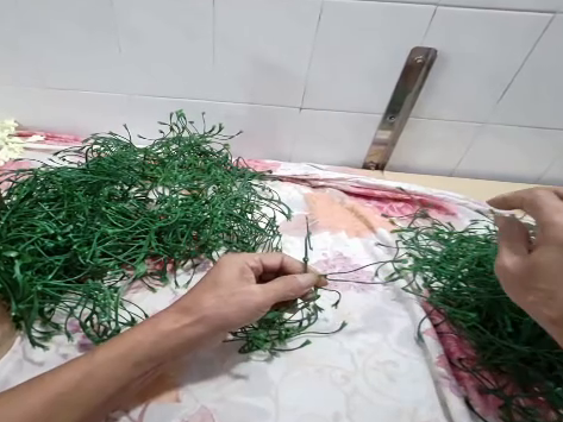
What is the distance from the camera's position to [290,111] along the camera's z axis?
63.9 centimetres

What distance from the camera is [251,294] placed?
0.288m

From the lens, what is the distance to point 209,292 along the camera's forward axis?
28.9cm

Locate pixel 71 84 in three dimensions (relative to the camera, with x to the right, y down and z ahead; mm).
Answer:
(-355, -283, 611)

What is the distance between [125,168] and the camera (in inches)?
17.93

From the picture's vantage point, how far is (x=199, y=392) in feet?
1.060

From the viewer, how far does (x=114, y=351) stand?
25.7 centimetres

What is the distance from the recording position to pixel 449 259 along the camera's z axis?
48.5 cm

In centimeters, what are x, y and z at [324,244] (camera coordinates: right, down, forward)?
(5.4, 5.7, 50.3)

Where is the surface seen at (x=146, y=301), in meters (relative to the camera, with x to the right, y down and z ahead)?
(-0.146, 0.129, 0.403)

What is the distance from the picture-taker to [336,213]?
1.841ft

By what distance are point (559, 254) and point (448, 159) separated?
0.481 meters

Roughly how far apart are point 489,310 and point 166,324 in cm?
32.3

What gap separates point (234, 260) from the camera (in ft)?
1.049
